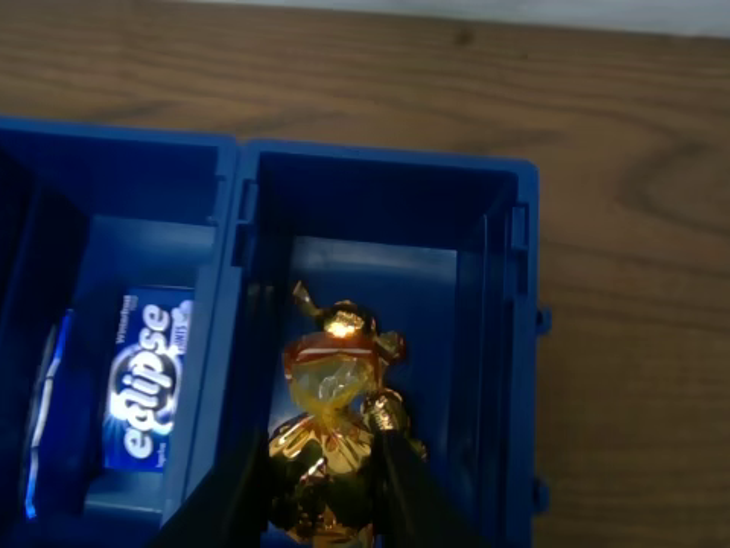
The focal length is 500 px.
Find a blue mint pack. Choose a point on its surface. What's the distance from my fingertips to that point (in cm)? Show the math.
Where the fingertips would meet: at (331, 432), depth ≈ 9.9 cm
Blue mint pack: at (155, 311), depth ≈ 21.0 cm
Forward = object depth - fingertip depth = 21.0 - 9.9 = 11.1 cm
Right of the fingertips ≈ -7.4 cm
Down from the fingertips ≈ -1.7 cm
Total distance = √(forward² + right² + down²) = √(11.1² + (-7.4)² + (-1.7)²) = 13.4 cm
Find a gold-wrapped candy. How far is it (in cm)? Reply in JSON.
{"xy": [318, 466], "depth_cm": 8.4}
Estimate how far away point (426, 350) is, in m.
0.228
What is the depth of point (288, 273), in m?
0.236
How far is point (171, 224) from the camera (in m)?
0.243
